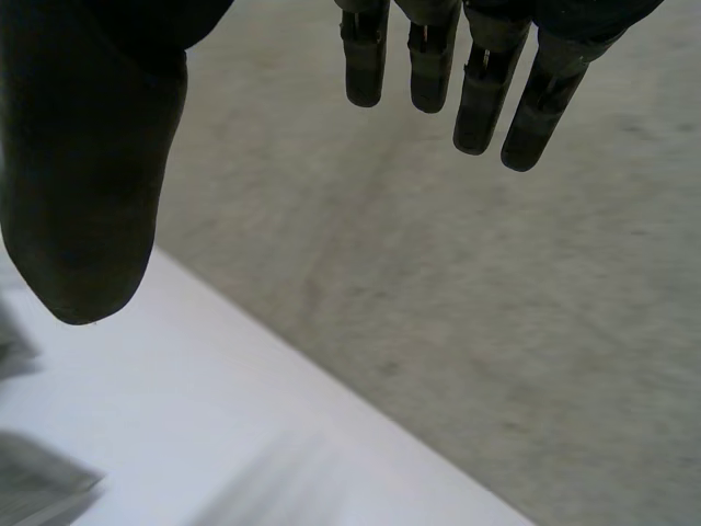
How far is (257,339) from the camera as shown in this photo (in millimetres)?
718

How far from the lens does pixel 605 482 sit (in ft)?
2.05

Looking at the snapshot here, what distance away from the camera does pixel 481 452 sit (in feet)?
2.21

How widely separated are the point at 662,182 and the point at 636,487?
433 mm

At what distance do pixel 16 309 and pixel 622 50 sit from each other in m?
0.85

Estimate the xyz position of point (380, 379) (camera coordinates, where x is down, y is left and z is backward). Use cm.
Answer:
(19.9, -5.6, -71.5)

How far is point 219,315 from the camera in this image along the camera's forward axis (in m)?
0.72

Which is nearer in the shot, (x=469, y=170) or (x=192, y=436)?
(x=192, y=436)

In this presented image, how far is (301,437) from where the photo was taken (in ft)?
1.81

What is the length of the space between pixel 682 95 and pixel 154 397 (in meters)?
0.78

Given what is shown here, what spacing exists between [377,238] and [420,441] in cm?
33.6

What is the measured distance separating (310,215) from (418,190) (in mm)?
188

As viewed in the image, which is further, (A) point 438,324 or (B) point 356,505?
(A) point 438,324

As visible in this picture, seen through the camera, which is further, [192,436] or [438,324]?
[438,324]

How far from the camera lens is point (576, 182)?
0.62 m

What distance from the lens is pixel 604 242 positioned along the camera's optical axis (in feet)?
2.01

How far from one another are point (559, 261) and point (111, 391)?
2.007 ft

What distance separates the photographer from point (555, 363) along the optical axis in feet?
2.09

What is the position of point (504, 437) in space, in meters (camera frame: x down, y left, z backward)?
(0.275, -0.243, -0.662)

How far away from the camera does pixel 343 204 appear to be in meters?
0.72

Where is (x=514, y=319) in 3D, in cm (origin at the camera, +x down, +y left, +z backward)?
(9.1, -25.4, -65.1)
